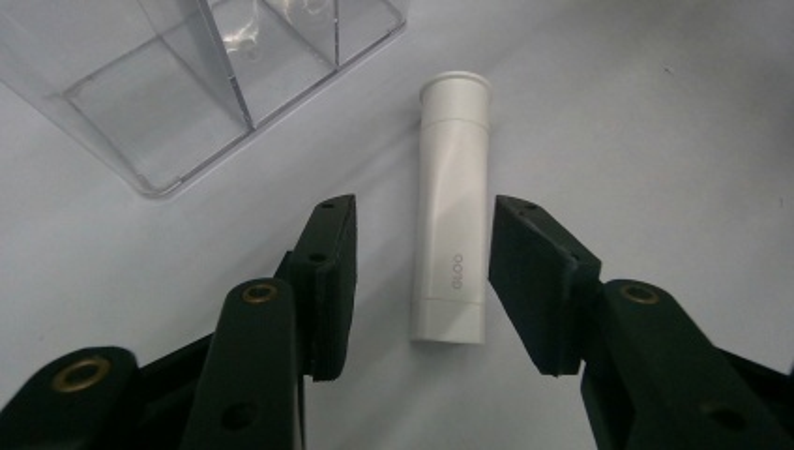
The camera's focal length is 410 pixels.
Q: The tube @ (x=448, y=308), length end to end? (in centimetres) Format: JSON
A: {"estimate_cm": 9.1}
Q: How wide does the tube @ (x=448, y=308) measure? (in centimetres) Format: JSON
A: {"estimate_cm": 2.2}
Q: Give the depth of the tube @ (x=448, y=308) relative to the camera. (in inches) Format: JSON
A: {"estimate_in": 5.0}
